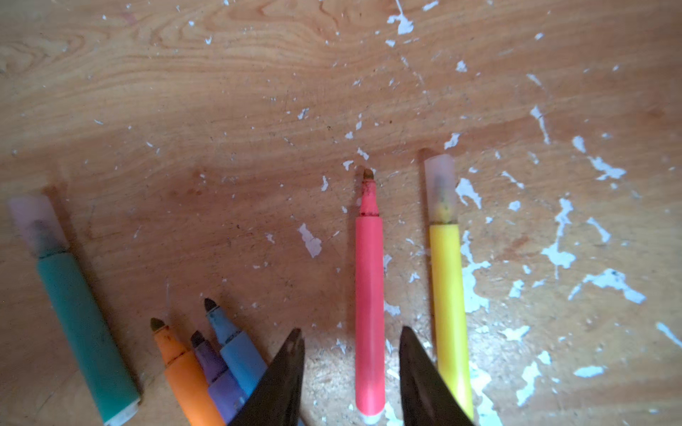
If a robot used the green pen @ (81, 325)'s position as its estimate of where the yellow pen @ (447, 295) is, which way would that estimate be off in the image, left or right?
Left.
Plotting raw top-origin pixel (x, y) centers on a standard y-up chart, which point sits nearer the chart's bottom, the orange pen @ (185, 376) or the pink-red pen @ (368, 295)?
The pink-red pen.
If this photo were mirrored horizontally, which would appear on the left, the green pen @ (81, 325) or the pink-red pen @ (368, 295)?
The pink-red pen.
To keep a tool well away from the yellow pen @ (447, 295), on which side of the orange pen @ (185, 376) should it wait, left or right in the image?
Left.
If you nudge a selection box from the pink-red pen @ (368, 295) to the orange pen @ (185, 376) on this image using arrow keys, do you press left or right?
Left.
